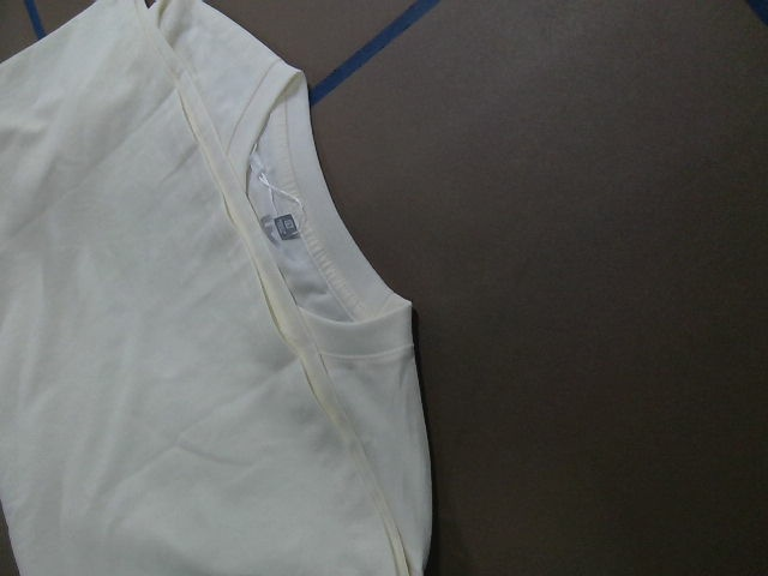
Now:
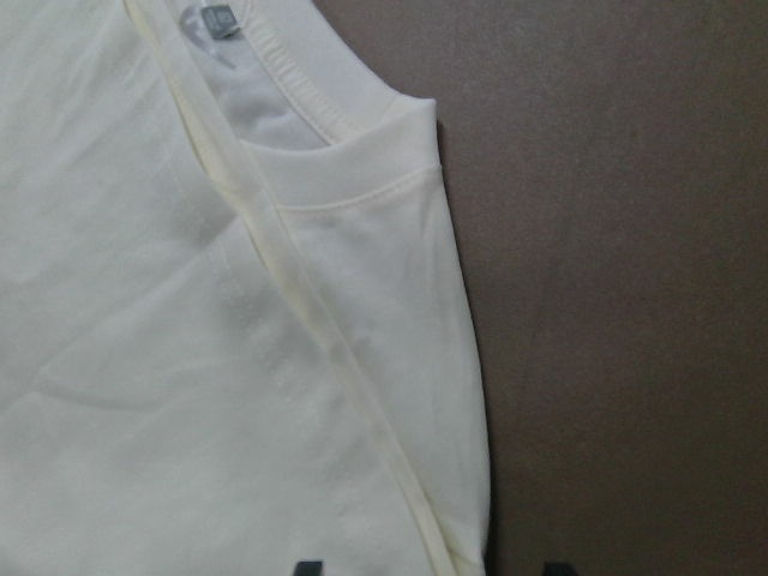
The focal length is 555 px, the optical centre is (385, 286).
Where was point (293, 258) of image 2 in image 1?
[329, 386]
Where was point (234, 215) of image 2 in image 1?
[295, 356]
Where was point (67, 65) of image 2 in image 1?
[190, 236]
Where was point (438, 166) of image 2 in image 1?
[411, 345]
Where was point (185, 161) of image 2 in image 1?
[266, 318]
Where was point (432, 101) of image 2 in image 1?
[409, 303]
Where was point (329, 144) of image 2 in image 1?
[351, 320]
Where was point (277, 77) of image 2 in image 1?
[321, 269]
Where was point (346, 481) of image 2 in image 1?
[356, 520]
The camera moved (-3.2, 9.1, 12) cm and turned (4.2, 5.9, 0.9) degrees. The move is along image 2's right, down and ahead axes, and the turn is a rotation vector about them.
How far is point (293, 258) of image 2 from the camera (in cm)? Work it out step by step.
In image 1: (329, 386)
Lens distortion: small
Without the rotation = (329, 386) rotated by (-4.2, -5.9, -0.9) degrees = (271, 432)
Shift in y = 432 - 258 = 174 px
Pixels from centre = 432 - 286 = 146 px
Depth = (focal length * move down - pixels from centre * move ahead) / shift = (555 * 9.1 - 146 * 12) / 174 = (5050.5 - 1752) / 174 = 3298.5 / 174 = 19.0 cm
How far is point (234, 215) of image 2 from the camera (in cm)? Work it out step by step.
In image 1: (295, 356)
Lens distortion: small
Without the rotation = (295, 356) rotated by (-4.2, -5.9, -0.9) degrees = (235, 402)
Shift in y = 402 - 215 = 187 px
Pixels from centre = 402 - 286 = 116 px
Depth = (focal length * move down - pixels from centre * move ahead) / shift = (555 * 9.1 - 116 * 12) / 187 = (5050.5 - 1392) / 187 = 3658.5 / 187 = 19.6 cm
